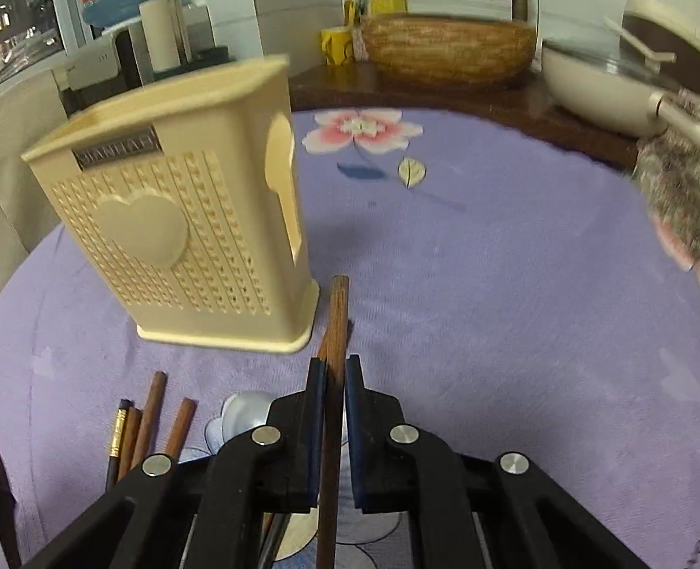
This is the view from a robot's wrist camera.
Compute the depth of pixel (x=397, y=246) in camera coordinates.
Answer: 0.274 meters
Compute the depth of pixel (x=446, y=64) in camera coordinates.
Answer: 0.534 meters
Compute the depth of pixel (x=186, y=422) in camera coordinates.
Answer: 0.180 meters
